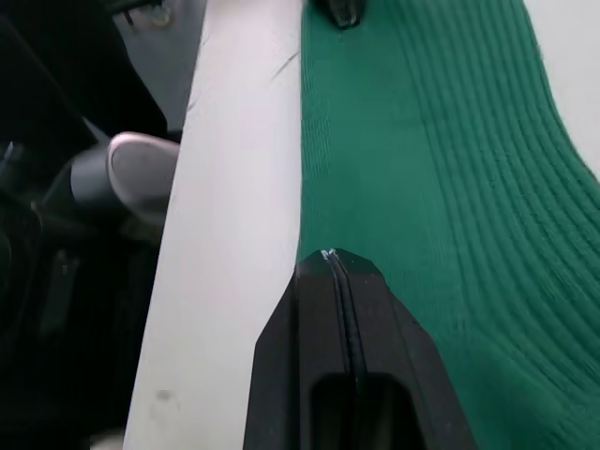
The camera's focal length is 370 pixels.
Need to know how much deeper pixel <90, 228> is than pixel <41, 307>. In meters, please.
That's about 0.066 m.
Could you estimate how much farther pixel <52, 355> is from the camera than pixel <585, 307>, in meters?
By about 0.105 m.
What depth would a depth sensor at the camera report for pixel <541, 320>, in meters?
About 0.092 m.
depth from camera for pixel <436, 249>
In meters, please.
That's 0.103 m.
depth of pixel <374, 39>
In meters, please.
Maybe 0.145 m.
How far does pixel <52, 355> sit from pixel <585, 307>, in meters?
Just about 0.236 m.
